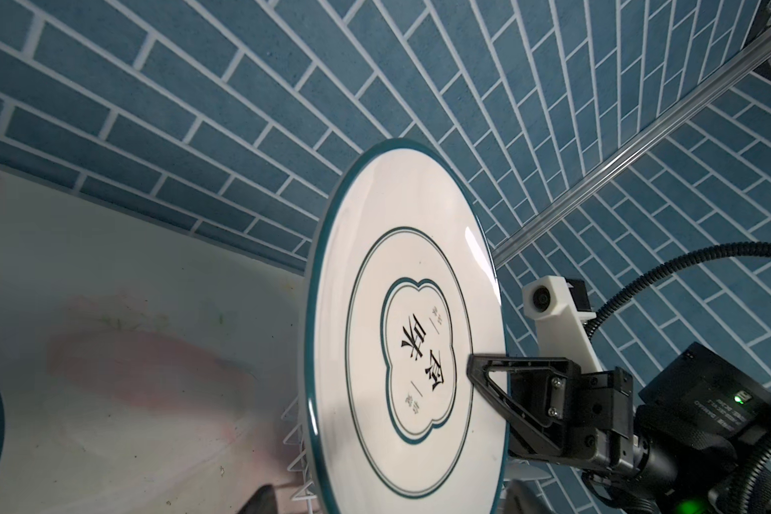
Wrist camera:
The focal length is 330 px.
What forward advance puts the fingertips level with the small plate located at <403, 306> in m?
0.088
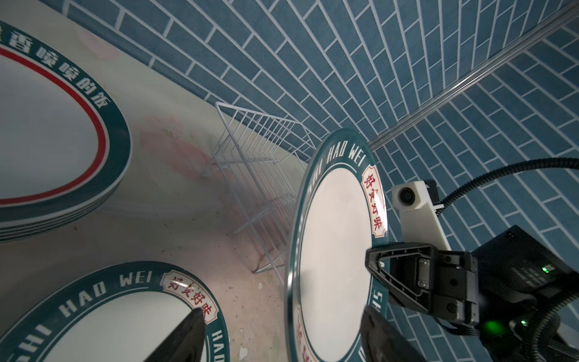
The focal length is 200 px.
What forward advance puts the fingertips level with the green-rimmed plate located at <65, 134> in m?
0.156
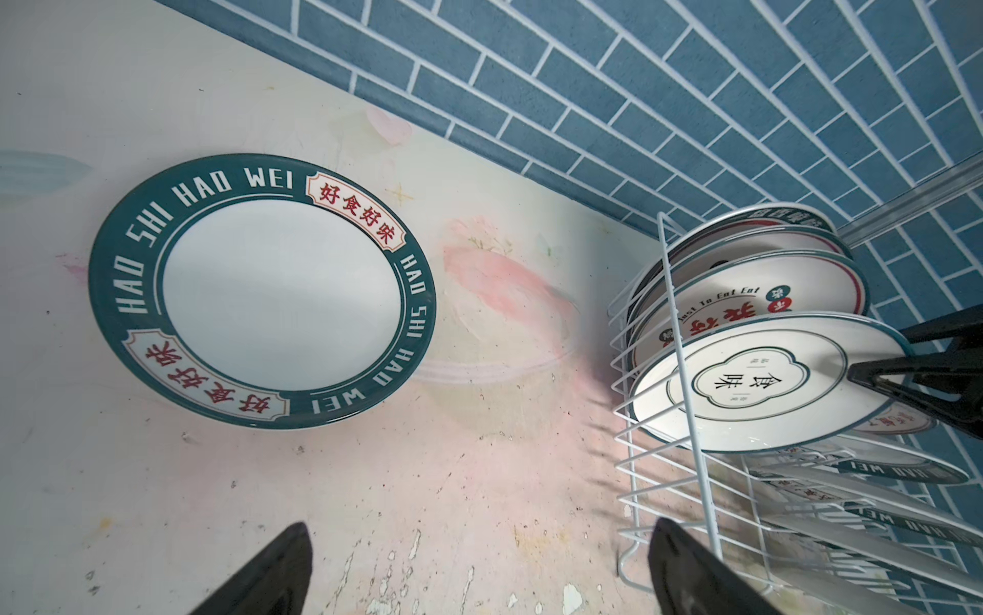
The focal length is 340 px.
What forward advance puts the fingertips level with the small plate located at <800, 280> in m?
0.201
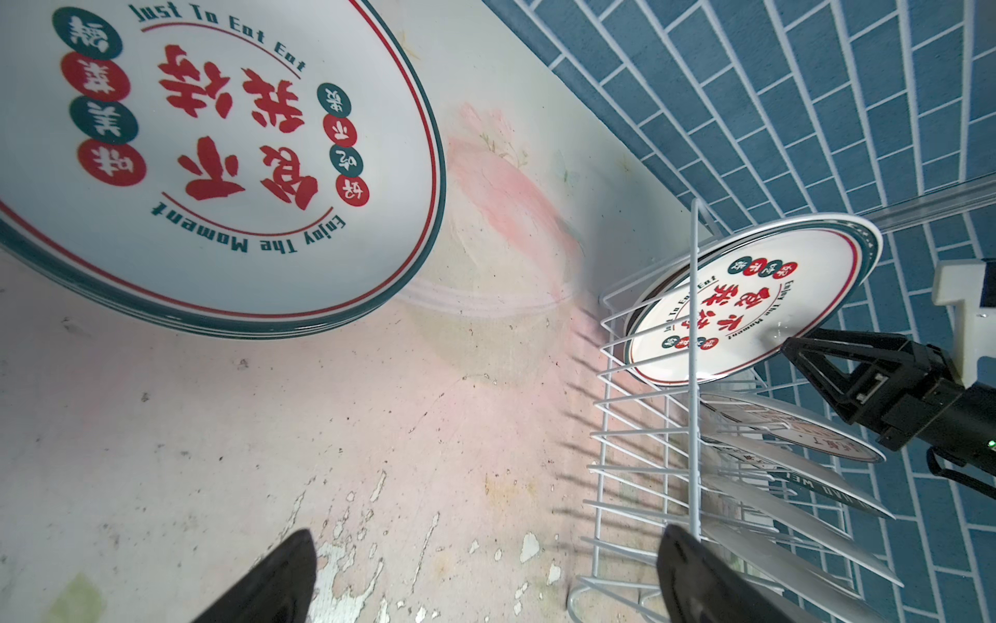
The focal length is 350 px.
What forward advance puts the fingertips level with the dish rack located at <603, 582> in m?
0.129
